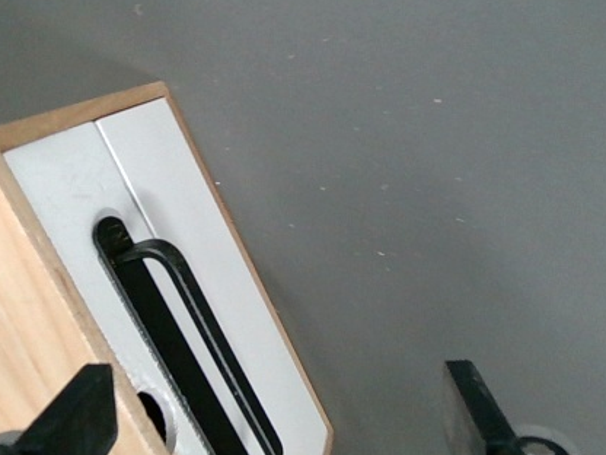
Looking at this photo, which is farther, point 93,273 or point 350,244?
point 350,244

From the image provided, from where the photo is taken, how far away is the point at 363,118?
42.1cm

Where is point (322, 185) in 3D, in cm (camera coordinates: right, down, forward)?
(1.6, -3.3, 44.6)

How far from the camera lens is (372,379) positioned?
500 millimetres

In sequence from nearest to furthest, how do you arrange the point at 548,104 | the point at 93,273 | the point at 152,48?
1. the point at 93,273
2. the point at 548,104
3. the point at 152,48

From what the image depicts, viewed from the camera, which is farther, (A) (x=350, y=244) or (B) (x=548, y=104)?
(A) (x=350, y=244)

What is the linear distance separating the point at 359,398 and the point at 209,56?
0.32m

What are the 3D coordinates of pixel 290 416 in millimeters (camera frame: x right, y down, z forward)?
(-9, 146, 450)

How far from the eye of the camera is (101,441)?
0.488 feet

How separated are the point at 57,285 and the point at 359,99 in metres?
0.25

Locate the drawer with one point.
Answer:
(174, 296)

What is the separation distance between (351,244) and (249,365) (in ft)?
0.41

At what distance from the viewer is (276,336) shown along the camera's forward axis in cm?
47.6

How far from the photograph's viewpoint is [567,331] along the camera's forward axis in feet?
1.48

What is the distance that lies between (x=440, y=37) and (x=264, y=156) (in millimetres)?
161

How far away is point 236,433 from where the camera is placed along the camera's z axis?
36.6 cm

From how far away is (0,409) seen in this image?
302 mm

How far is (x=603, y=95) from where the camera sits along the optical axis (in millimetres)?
384
